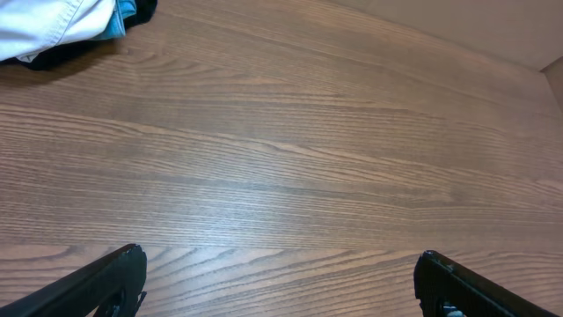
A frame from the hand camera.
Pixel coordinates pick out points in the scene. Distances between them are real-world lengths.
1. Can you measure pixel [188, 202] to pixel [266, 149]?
Roughly 14.2 cm.
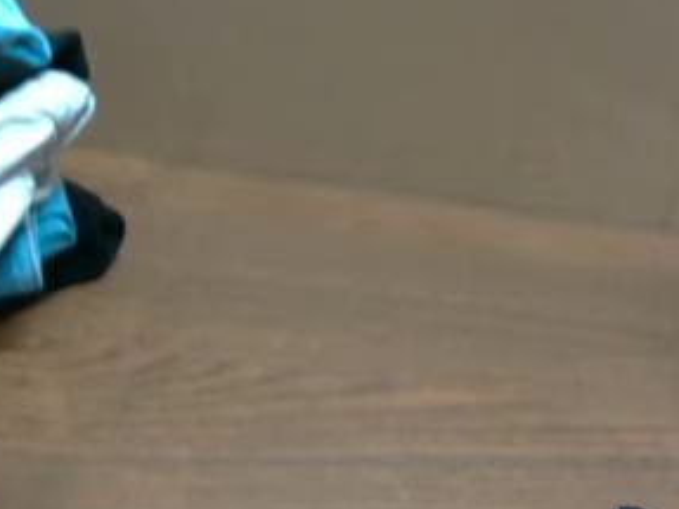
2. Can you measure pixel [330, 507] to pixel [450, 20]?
Roughly 38.7 cm.
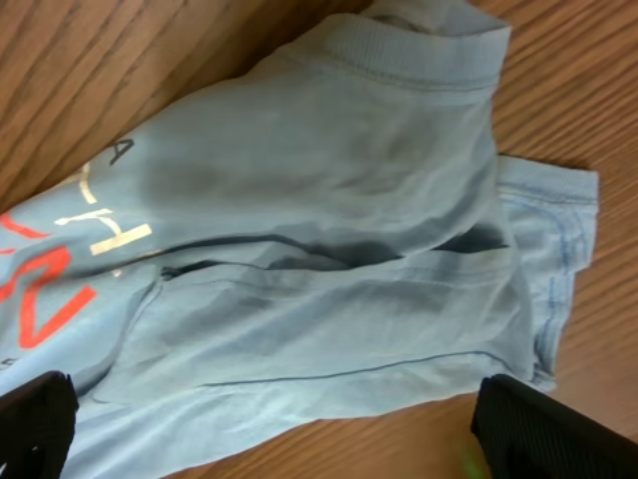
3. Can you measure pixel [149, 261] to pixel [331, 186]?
Roughly 9.5 cm.
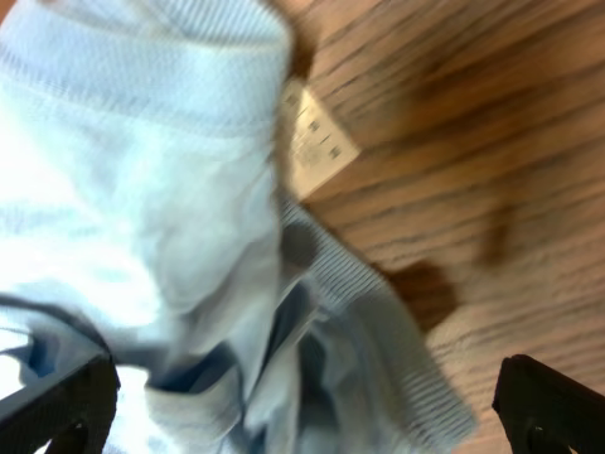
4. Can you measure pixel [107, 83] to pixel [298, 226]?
Roughly 6.4 cm.
